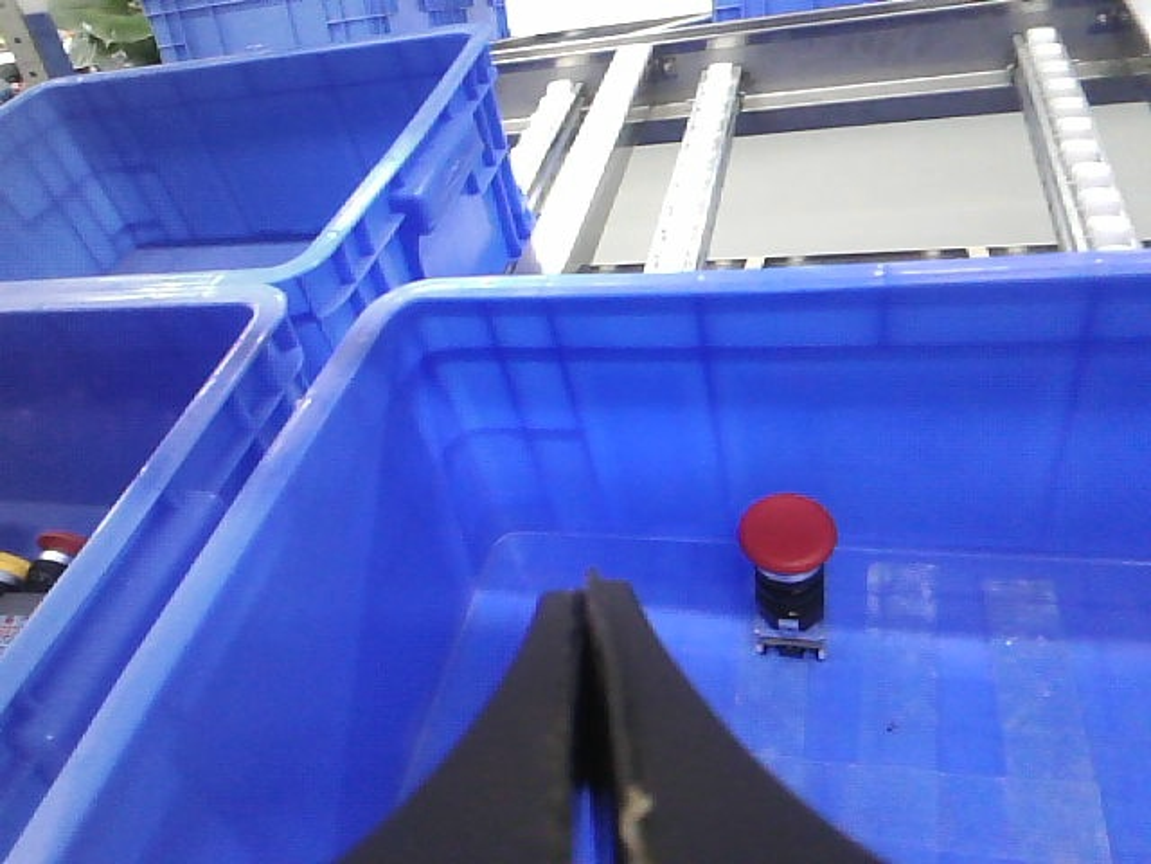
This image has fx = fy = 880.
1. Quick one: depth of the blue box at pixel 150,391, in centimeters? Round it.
That's 48 centimeters.
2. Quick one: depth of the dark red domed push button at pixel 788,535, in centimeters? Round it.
That's 36 centimeters.
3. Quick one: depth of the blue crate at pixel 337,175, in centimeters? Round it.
That's 75 centimeters.
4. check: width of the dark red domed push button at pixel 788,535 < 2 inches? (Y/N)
Y
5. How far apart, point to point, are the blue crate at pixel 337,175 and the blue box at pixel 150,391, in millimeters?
330 millimeters or so.
